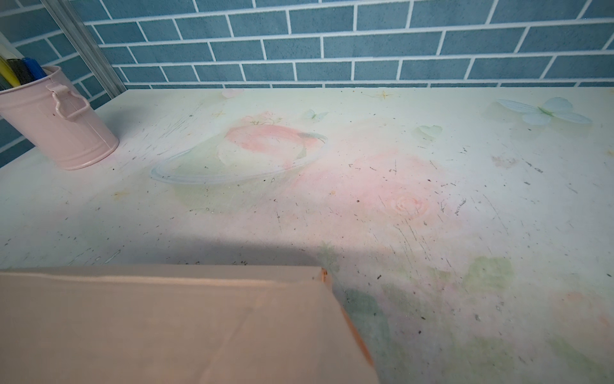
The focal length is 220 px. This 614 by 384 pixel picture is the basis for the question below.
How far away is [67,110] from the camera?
320mm

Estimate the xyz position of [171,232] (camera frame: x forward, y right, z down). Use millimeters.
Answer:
(259, -166, 38)

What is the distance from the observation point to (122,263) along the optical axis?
0.779ft

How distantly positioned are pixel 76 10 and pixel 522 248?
2.988 feet

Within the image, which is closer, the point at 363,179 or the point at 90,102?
the point at 363,179

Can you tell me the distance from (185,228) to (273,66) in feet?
1.292

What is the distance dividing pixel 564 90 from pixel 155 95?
87.0cm

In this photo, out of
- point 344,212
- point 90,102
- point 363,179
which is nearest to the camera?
point 344,212

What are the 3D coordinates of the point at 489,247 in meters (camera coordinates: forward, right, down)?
(0.213, 0.176, 0.045)

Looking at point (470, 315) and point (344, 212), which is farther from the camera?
point (344, 212)

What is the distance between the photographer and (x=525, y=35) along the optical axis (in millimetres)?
372

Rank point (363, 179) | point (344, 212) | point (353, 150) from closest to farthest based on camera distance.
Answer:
point (344, 212) < point (363, 179) < point (353, 150)

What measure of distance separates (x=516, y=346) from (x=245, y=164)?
1.120ft

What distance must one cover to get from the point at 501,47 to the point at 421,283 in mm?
452

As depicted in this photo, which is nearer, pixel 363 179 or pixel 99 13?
pixel 363 179

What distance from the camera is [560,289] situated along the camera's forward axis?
18.4 centimetres

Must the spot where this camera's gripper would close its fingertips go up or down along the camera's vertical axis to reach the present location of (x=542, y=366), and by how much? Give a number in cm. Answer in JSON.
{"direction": "down", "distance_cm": 6.0}

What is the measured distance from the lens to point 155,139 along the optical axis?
0.405m

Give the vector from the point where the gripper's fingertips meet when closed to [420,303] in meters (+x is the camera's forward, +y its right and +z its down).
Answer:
(0.090, 0.094, 0.032)

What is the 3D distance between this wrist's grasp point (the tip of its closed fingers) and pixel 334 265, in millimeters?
122

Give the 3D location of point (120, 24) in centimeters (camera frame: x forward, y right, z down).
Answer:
(49.6, -43.5, -37.5)

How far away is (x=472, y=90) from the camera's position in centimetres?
42.2

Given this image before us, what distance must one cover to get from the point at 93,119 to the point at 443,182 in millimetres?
543

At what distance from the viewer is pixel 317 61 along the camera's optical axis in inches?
18.32

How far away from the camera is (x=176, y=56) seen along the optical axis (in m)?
0.520

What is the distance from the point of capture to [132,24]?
0.491 m

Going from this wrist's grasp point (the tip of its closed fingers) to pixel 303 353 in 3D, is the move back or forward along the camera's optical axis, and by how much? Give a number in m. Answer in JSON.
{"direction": "back", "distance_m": 0.024}
